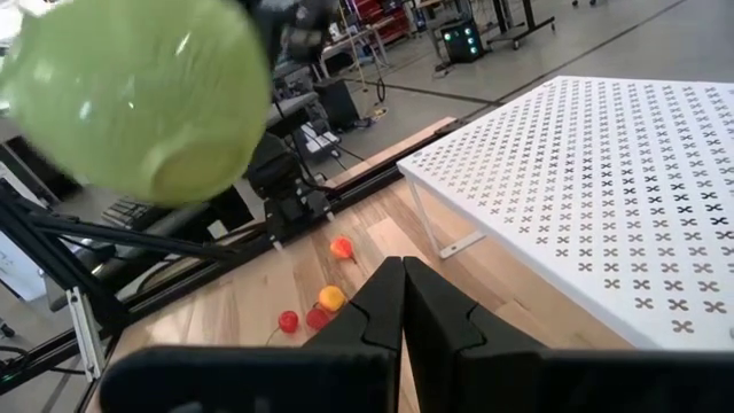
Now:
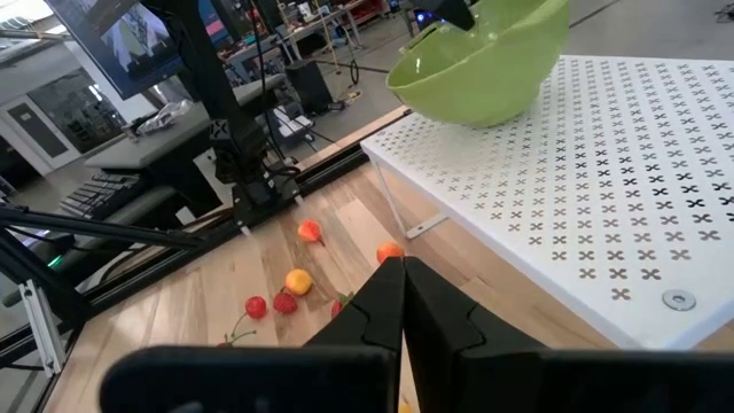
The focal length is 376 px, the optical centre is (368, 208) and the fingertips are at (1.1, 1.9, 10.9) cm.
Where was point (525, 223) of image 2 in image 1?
[553, 236]
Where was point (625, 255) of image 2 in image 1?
[649, 267]
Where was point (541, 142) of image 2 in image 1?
[568, 161]
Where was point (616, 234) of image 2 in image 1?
[640, 248]
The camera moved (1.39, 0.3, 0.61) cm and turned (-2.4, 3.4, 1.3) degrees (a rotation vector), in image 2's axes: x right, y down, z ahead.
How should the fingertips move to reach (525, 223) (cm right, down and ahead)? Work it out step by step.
Same point in image 1: (553, 236)
Lens distortion: small
Without the rotation = (553, 236) rotated by (2.4, -3.4, -1.3) degrees = (526, 216)
Disparity in y = 216 - 223 = -7 px, too small to triangulate
Depth by eye ~ 20.6 cm
Right of the camera = (x - centre x) * depth / focal length = (525 - 368) * 20.6 / 376 = 8.6 cm
Down from the camera = (y - centre y) * depth / focal length = (223 - 208) * 20.6 / 376 = 0.8 cm
Offset = (right, down, depth) - fingertips = (8.6, 0.8, 20.6) - (1.1, 1.9, 10.9) = (7.5, -1.1, 9.7) cm
Between the fingers? no
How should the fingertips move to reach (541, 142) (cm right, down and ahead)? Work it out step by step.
Same point in image 1: (568, 161)
Lens distortion: small
Without the rotation = (568, 161) rotated by (2.4, -3.4, -1.3) degrees = (540, 142)
Disparity in x = 540 - 541 = -1 px, too small to triangulate
Depth by eye ~ 26.6 cm
Right of the camera ~ 12.4 cm
Down from the camera ~ -4.7 cm
Offset = (right, down, depth) - fingertips = (12.4, -4.7, 26.6) - (1.1, 1.9, 10.9) = (11.3, -6.6, 15.7) cm
Between the fingers? no
